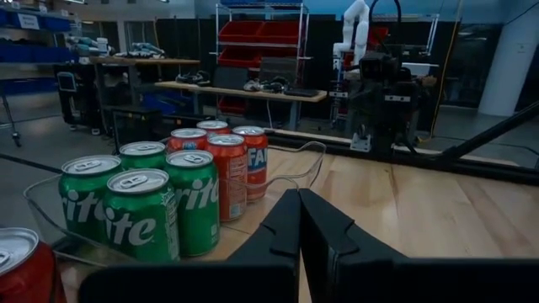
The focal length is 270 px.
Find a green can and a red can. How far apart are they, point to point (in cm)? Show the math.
Green can: at (191, 169), depth: about 31.0 cm
Red can: at (227, 147), depth: about 38.7 cm
Difference in the image plane: about 3.9 cm
Depth difference = 38.7 - 31.0 = 7.7 cm
Total distance = sqrt(difference in the image plane^2 + depth difference^2) = sqrt(3.9^2 + 7.7^2) = 8.6 cm
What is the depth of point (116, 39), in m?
4.607
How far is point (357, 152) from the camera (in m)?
0.751
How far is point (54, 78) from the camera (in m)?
3.906
